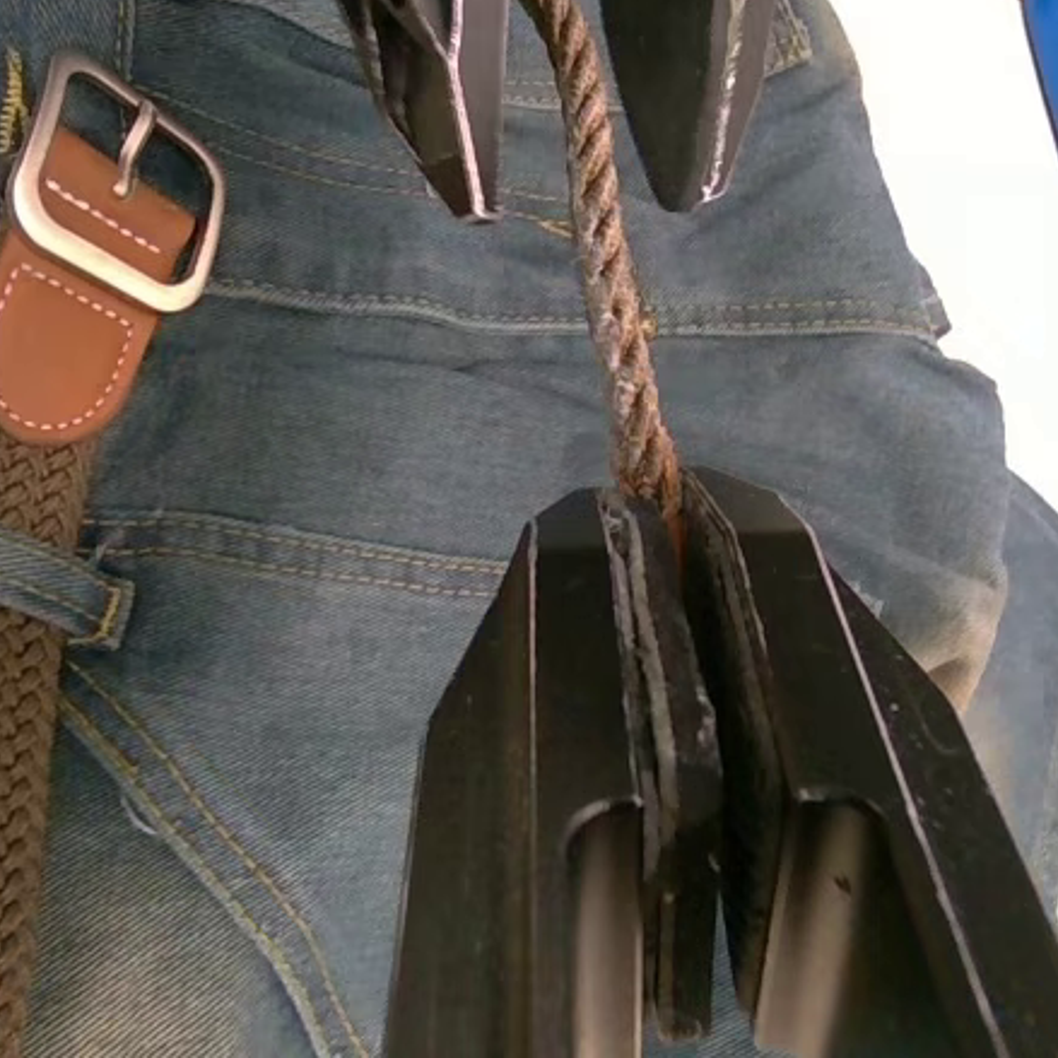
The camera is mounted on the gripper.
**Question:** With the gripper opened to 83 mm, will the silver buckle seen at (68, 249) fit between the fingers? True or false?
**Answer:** true

